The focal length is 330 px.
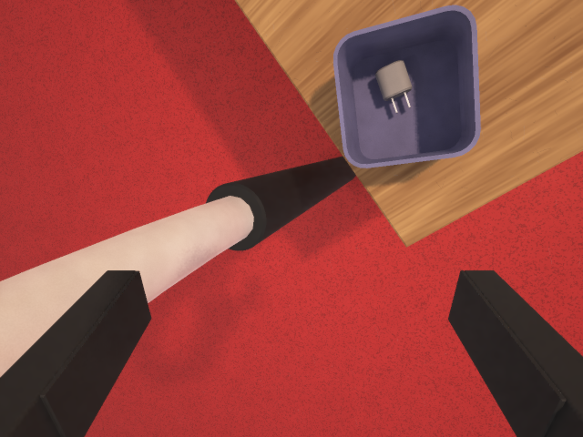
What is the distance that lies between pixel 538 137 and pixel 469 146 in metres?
0.107

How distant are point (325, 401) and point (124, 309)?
4.846 feet

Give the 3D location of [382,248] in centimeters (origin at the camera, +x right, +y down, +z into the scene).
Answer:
(31.3, 10.2, 112.7)

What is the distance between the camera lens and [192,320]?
1.494 m

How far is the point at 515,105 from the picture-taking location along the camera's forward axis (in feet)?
1.011

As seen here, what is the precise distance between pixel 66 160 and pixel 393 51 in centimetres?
168.6

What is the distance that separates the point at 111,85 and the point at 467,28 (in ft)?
4.837

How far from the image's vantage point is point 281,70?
3.636 ft

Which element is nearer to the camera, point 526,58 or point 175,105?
point 526,58

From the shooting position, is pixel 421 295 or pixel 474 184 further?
pixel 421 295

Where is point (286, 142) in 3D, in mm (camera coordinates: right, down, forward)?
(-18, -270, 1159)

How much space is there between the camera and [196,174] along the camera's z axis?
131.5 centimetres

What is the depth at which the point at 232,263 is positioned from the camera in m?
1.351

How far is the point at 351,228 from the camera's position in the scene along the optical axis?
1.149 m

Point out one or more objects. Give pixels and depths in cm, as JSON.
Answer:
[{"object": "plug", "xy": [393, 81], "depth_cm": 31.3}, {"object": "bin", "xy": [431, 97], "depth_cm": 32.8}]

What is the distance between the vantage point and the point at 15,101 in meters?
1.567

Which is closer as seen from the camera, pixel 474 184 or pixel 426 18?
pixel 426 18

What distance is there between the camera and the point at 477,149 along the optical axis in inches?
12.86
